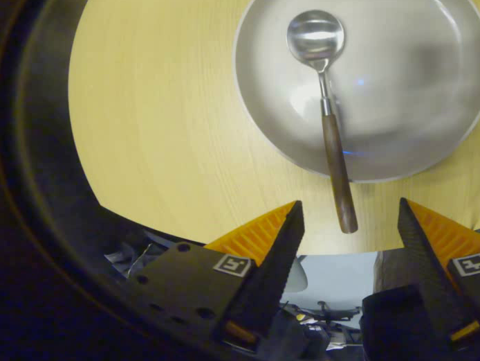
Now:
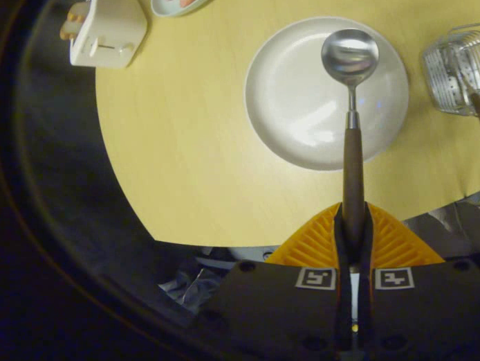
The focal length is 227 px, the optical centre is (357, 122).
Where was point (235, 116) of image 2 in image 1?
[215, 67]
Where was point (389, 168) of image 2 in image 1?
[416, 182]
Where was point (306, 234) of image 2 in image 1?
on the gripper
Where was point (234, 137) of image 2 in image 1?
[206, 97]
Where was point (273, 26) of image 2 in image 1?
out of view
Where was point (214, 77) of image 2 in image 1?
[205, 9]
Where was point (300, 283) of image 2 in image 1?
on the gripper
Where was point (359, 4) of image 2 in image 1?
out of view
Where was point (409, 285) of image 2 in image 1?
on the gripper
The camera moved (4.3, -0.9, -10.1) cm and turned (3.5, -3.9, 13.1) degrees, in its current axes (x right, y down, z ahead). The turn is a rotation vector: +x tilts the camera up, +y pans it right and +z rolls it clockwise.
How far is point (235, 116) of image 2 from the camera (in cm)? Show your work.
Match in image 1: (215, 67)
Lens distortion: too large to triangulate
Depth ≈ 29.4 cm
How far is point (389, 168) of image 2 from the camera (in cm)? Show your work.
Match in image 1: (416, 182)
Lens distortion: too large to triangulate
Depth ≈ 30.5 cm
